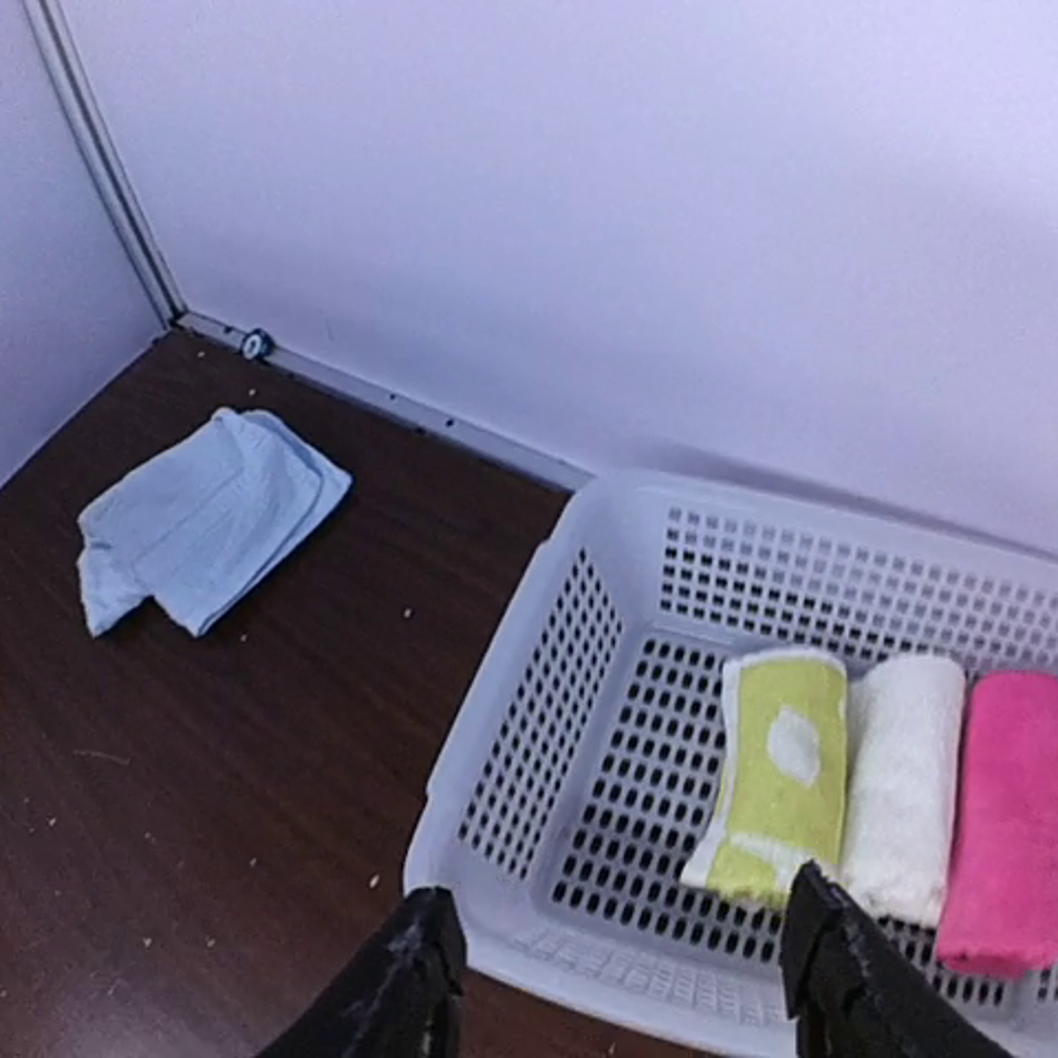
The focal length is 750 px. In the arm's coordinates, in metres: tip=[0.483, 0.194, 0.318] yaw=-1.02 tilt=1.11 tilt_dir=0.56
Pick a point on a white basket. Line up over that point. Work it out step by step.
White basket: at (574, 776)
Going straight down, the gripper lands at: (645, 1001)
Error right in the image ≈ -0.037 m
Error up in the image ≈ 0.129 m
Image right, in the arm's axes = (cos(yaw), sin(yaw)) = (cos(-1.02), sin(-1.02)) = (0.523, -0.852)
Image up, in the arm's axes = (-sin(yaw), cos(yaw)) = (0.852, 0.523)
Move = error right × image right + error up × image up = -0.037 × (0.523, -0.852) + 0.129 × (0.852, 0.523) = (0.091, 0.099) m
New position = tip + move = (0.483, 0.194) + (0.091, 0.099) = (0.574, 0.293) m
Distance to move = √(0.091² + 0.099²) = 0.134 m
Lined up before moving (within 0.02 m)? 0.134 ≥ 0.02, so no
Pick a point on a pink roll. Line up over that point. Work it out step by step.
Pink roll: at (1030, 737)
Going straight down, the gripper lands at: (645, 1001)
Error right in the image ≈ 0.199 m
Error up in the image ≈ 0.109 m
Image right, in the arm's axes = (cos(yaw), sin(yaw)) = (cos(-1.02), sin(-1.02)) = (0.523, -0.852)
Image up, in the arm's axes = (-sin(yaw), cos(yaw)) = (0.852, 0.523)
Move = error right × image right + error up × image up = 0.199 × (0.523, -0.852) + 0.109 × (0.852, 0.523) = (0.197, -0.113) m
New position = tip + move = (0.483, 0.194) + (0.197, -0.113) = (0.680, 0.081) m
Distance to move = √(0.197² + (-0.113)²) = 0.227 m
Lined up before moving (within 0.02 m)? 0.227 ≥ 0.02, so no
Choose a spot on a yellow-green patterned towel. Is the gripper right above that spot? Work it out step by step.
Yellow-green patterned towel: at (781, 805)
Going straight down, the gripper lands at: (645, 1001)
Error right in the image ≈ 0.065 m
Error up in the image ≈ 0.090 m
Image right, in the arm's axes = (cos(yaw), sin(yaw)) = (cos(-1.02), sin(-1.02)) = (0.523, -0.852)
Image up, in the arm's axes = (-sin(yaw), cos(yaw)) = (0.852, 0.523)
Move = error right × image right + error up × image up = 0.065 × (0.523, -0.852) + 0.090 × (0.852, 0.523) = (0.111, -0.008) m
New position = tip + move = (0.483, 0.194) + (0.111, -0.008) = (0.594, 0.186) m
Distance to move = √(0.111² + (-0.008)²) = 0.111 m
Lined up (within 0.02 m)? 0.111 ≥ 0.02, so no
